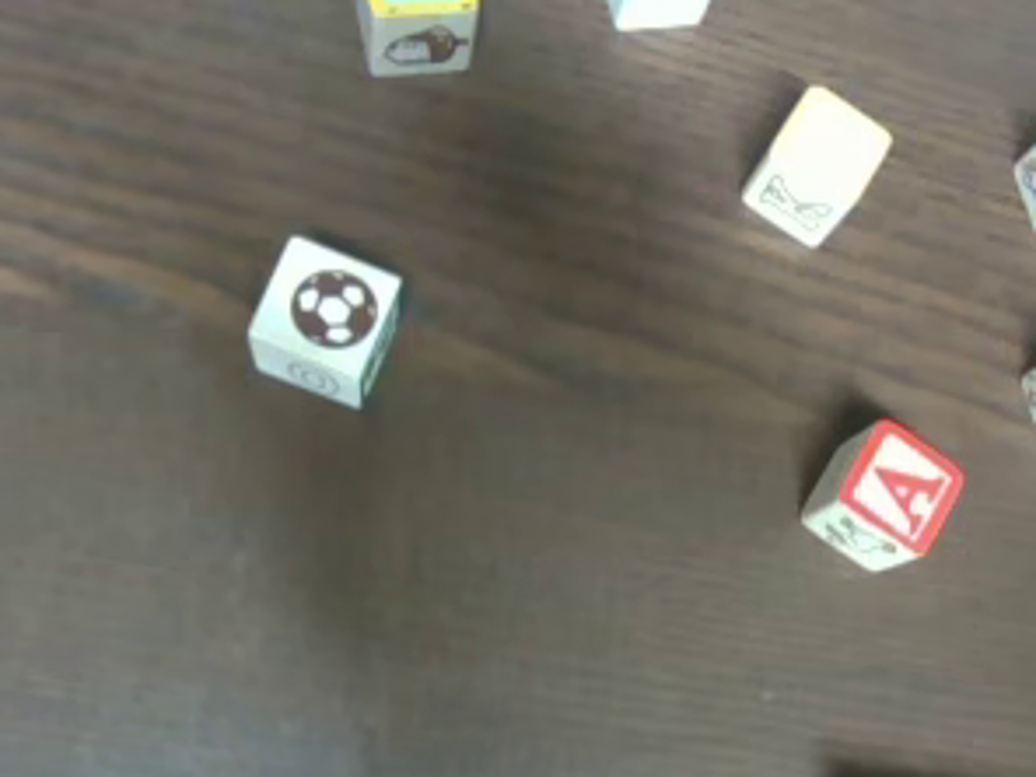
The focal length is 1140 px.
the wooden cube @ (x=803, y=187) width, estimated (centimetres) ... 3
